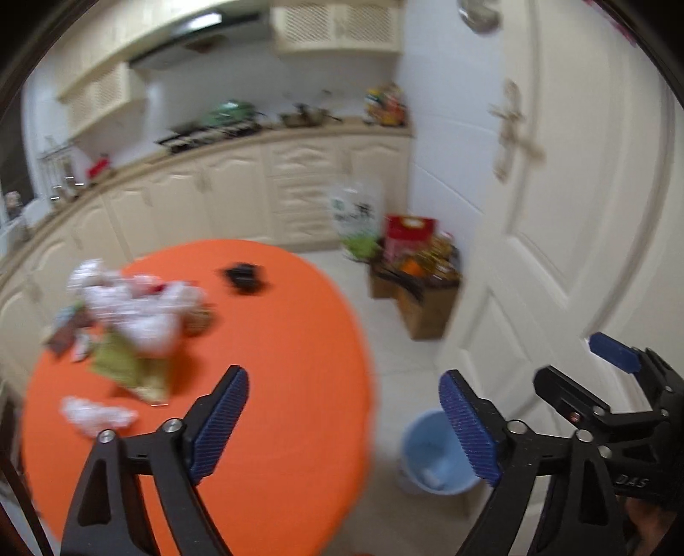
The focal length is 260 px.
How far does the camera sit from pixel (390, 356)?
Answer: 3.8 ft.
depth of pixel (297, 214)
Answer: 5.2 ft.
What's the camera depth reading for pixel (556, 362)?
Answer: 1.3 ft.
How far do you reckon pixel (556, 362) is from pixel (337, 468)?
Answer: 1.5 ft.
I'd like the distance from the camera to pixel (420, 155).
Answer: 4.3 ft.
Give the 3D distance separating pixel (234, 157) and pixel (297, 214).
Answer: 1.7 ft.
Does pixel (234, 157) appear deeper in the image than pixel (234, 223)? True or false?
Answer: False.
